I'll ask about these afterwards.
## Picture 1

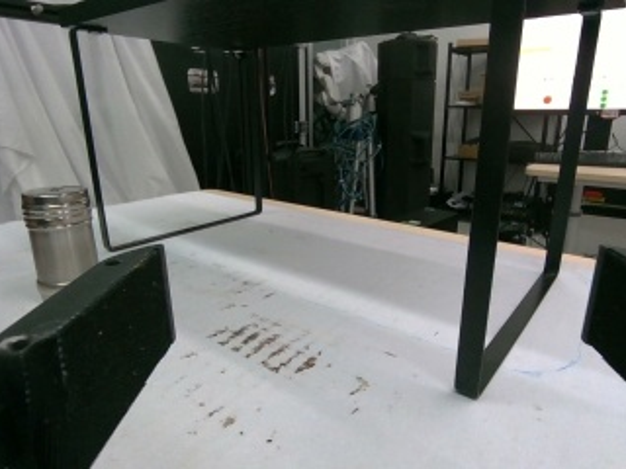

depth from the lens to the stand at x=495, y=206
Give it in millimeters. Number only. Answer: 171
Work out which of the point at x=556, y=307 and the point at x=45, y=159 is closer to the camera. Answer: point at x=556, y=307
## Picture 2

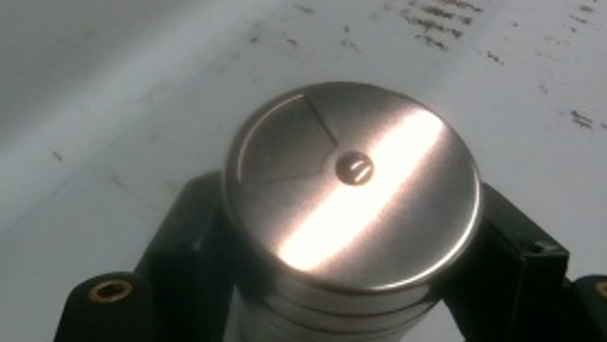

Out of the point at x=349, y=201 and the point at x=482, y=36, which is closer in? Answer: point at x=349, y=201
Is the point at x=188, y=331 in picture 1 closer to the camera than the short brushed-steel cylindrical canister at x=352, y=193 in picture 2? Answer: No.
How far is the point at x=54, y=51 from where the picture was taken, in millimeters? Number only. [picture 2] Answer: 206
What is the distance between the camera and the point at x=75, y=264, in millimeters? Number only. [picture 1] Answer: 319
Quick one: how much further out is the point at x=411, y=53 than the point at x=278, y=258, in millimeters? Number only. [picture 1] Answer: 1637
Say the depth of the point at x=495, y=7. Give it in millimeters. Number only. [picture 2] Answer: 233
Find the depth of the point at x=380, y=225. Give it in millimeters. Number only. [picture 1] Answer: 501
